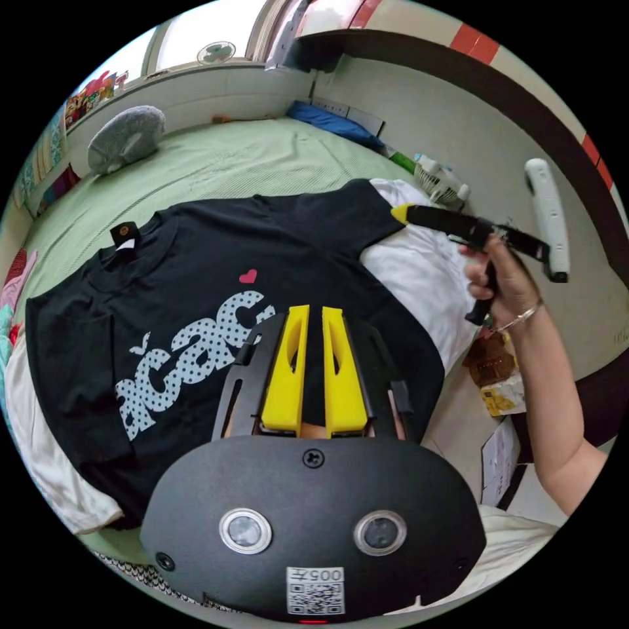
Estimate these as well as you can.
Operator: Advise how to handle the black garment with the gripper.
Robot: Pinch the fabric gently at an edge and move it slowly so it doesn't bunch up.
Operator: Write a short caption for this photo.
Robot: Black T-shirt spread on a bed
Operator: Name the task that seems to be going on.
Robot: Folding laundry
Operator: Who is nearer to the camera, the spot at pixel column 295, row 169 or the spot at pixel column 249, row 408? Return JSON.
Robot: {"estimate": "spot at pixel column 249, row 408"}
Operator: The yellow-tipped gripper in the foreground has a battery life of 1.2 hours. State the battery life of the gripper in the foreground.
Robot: 1.2 hours
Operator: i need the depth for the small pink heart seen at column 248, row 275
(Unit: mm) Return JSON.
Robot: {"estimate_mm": 321}
